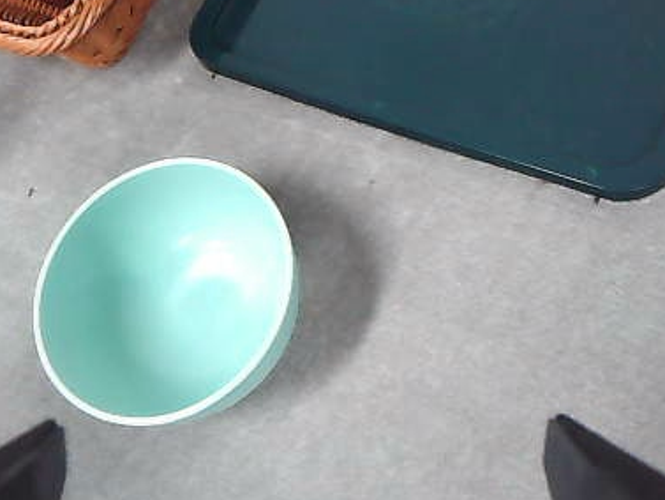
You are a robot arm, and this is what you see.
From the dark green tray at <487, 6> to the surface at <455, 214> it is 11.4 centimetres.
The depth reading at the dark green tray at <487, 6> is 40.5 centimetres.
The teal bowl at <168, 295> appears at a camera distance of 38.5 centimetres.
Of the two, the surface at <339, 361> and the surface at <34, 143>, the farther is the surface at <34, 143>.
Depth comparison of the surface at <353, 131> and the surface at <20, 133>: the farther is the surface at <20, 133>.
